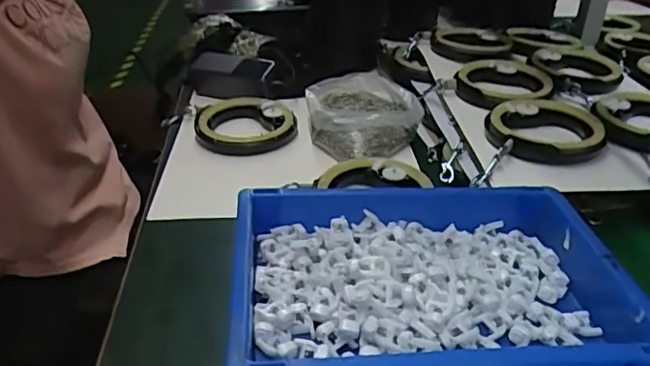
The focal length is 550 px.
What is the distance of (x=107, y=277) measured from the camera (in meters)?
0.687

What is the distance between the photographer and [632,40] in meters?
1.029

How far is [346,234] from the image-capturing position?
488mm

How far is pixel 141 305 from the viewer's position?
0.472m

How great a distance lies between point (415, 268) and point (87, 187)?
1.506 ft

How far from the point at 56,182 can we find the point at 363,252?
412 millimetres

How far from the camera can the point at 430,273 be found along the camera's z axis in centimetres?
45.1

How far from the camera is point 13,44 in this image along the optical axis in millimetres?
588

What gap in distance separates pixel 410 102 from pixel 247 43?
1.051ft

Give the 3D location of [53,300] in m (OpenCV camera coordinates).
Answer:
(-0.327, 0.142, 0.658)

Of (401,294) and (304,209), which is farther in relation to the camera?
(304,209)

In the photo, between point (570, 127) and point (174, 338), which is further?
point (570, 127)

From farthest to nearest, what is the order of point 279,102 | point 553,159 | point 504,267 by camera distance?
point 279,102, point 553,159, point 504,267

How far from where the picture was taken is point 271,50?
0.930m

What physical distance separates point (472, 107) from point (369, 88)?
0.137 meters

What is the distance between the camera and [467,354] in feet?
1.163

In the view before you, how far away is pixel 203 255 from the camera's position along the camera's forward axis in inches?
20.58

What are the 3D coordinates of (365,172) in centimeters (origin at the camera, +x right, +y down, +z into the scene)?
(4.4, -1.1, 60.2)

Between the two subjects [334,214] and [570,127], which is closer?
[334,214]

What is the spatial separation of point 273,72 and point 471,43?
1.047ft

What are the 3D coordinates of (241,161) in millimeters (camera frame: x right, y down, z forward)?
(-116, -30, 757)

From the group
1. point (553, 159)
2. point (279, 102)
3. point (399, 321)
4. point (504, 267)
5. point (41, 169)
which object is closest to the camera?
point (399, 321)

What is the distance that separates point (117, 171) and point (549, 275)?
0.616 m
